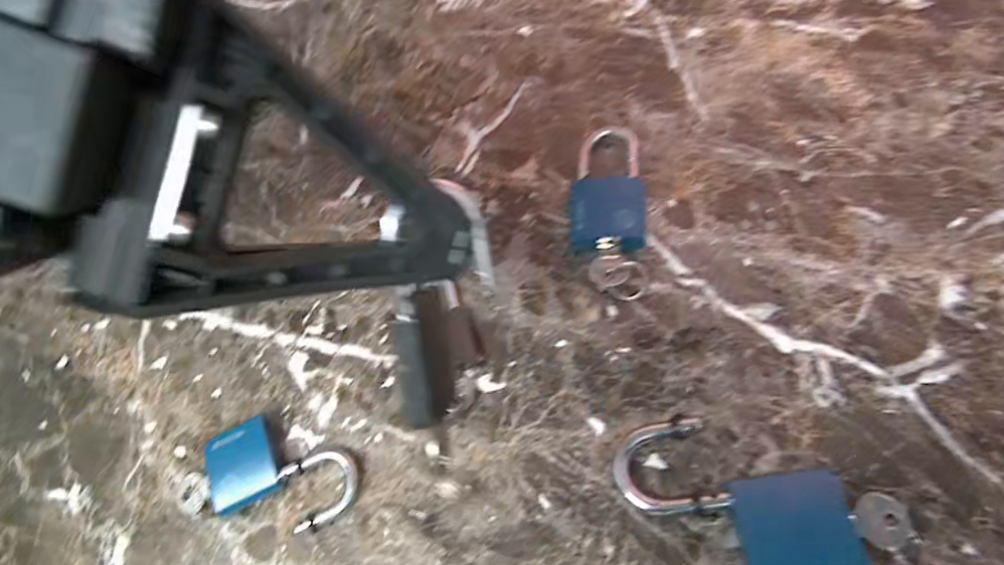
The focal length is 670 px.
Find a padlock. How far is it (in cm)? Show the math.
Pixel: (604, 198)
Edge pixels: (570, 192), (646, 192)
Apparent size = 646 - 570 = 76 px
True size ≈ 3.8 cm
Depth = focal length · true size / apparent size = 670 · 3.8 / 76 = 33.5 cm
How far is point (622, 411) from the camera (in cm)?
30.5
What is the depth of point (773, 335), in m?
0.30
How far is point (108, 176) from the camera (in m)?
0.13
